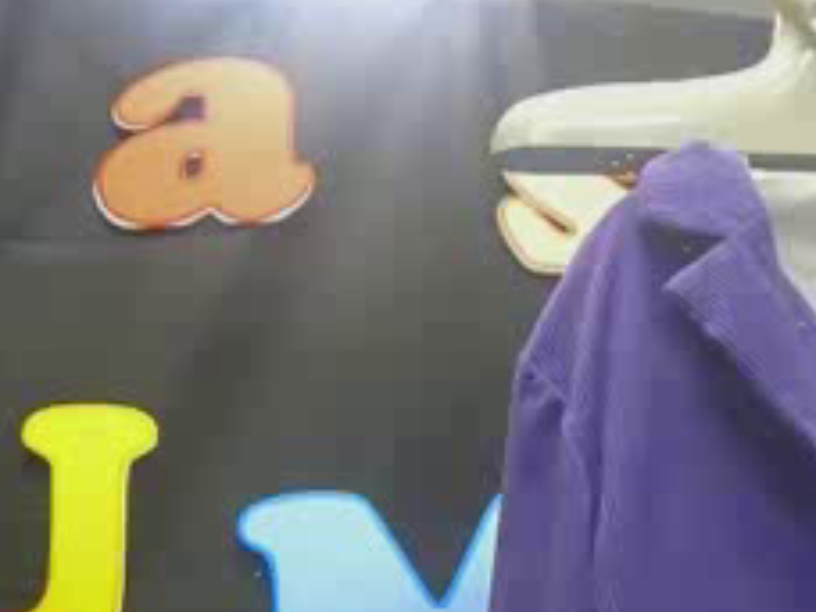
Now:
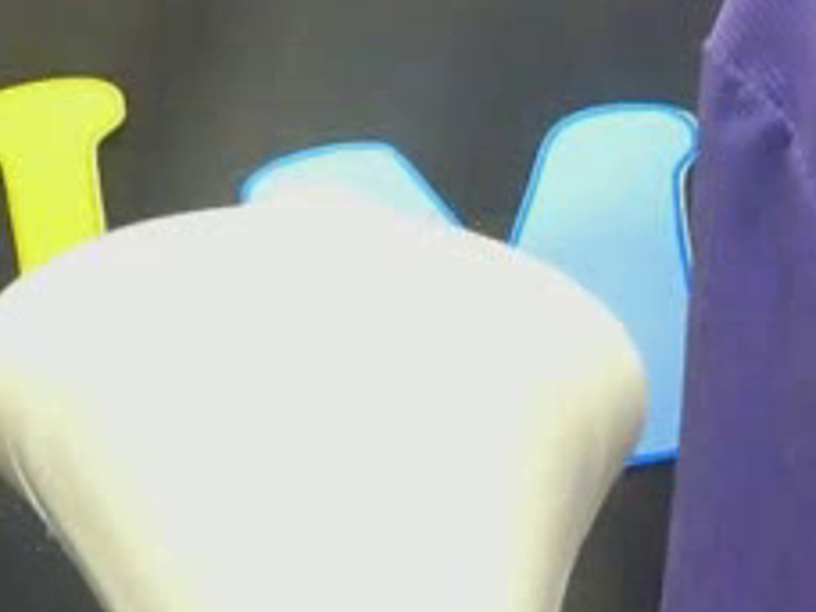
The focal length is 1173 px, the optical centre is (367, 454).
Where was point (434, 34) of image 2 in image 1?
[413, 410]
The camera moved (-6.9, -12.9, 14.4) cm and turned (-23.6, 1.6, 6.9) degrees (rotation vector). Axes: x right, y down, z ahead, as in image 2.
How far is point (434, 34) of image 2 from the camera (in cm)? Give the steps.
In image 1: (413, 410)
Lens distortion: too large to triangulate
Estimated depth ≈ 81.7 cm
